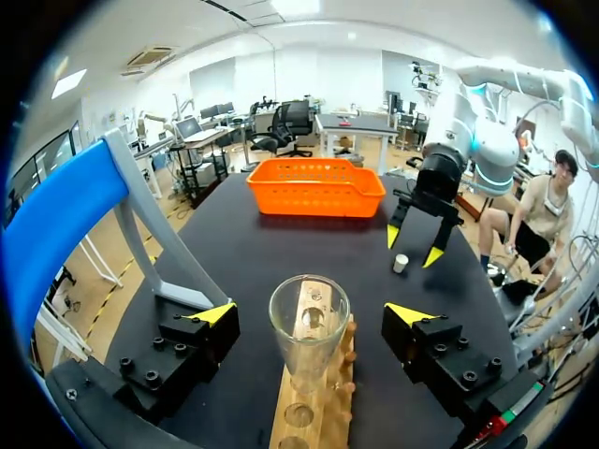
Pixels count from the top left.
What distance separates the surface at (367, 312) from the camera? Estimated at 0.26 metres.
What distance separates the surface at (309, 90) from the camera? Estimated at 3.89 metres.
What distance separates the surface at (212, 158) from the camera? Estimated at 2.31 metres.
